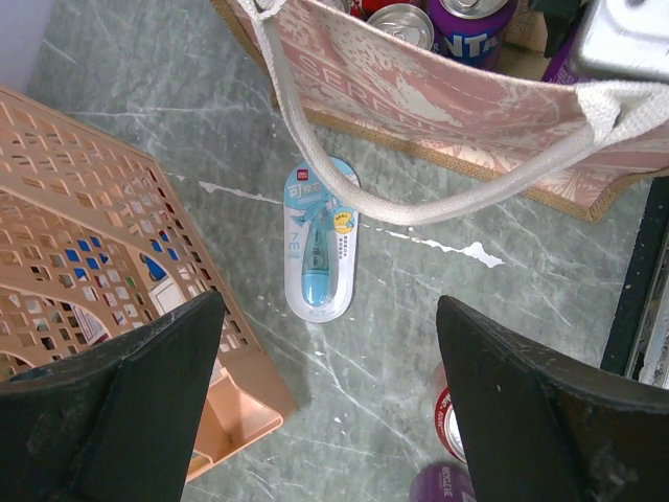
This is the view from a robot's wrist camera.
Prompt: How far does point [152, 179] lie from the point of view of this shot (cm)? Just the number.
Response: 43.2

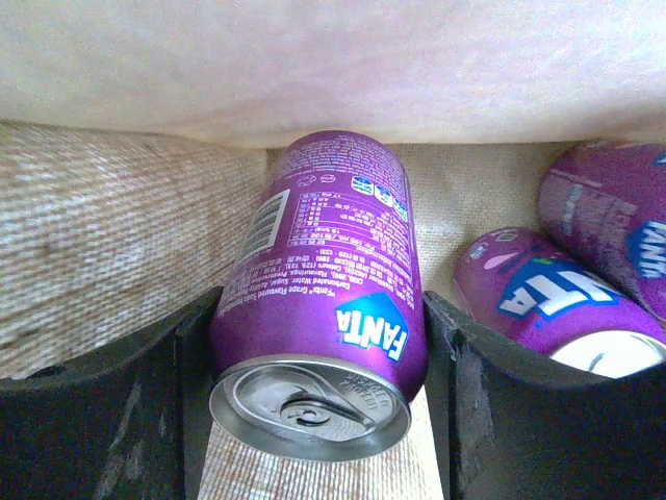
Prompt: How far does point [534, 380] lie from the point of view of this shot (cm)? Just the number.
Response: 6.6

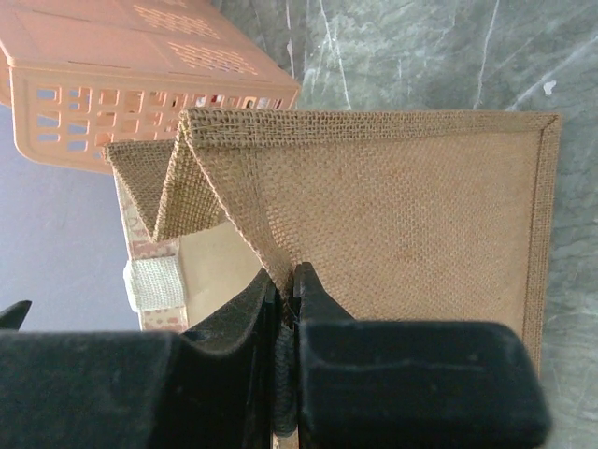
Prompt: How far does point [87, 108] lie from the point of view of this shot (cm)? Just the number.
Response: 28.8

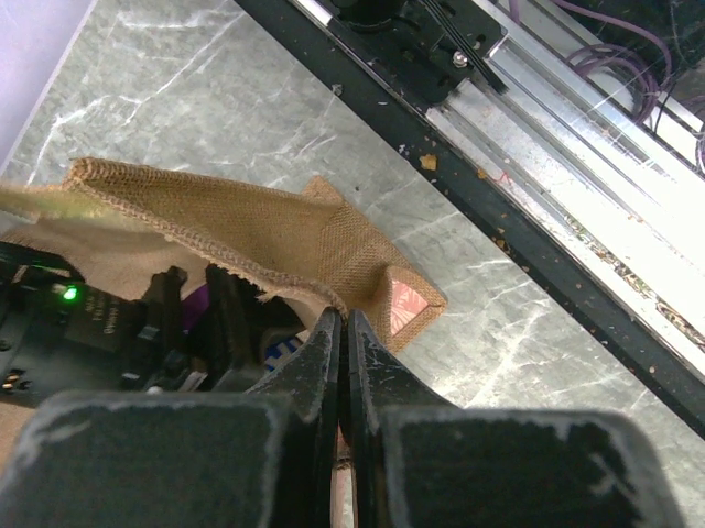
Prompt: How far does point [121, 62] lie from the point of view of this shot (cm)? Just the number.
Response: 42.3

